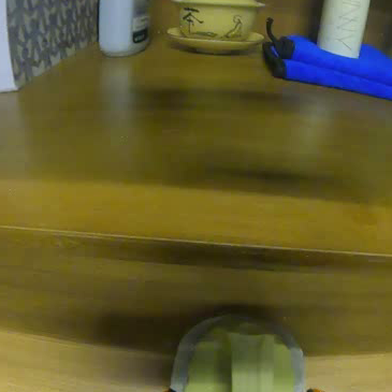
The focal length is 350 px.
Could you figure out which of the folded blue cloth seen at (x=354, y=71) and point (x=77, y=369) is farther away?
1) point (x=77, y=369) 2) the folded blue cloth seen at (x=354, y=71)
2) the folded blue cloth seen at (x=354, y=71)
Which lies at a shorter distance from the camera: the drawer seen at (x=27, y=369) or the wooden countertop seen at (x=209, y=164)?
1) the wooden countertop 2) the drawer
1) the wooden countertop
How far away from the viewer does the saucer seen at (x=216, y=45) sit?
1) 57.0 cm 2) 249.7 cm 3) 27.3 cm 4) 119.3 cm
3) 27.3 cm
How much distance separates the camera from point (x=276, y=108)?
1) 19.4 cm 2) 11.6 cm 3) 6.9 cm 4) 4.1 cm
1) 19.4 cm
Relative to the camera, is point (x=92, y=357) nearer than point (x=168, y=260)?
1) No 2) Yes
1) No
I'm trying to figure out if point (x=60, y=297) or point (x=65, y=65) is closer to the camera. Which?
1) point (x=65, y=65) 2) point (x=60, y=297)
2) point (x=60, y=297)
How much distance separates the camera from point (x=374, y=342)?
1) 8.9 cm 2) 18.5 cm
2) 18.5 cm
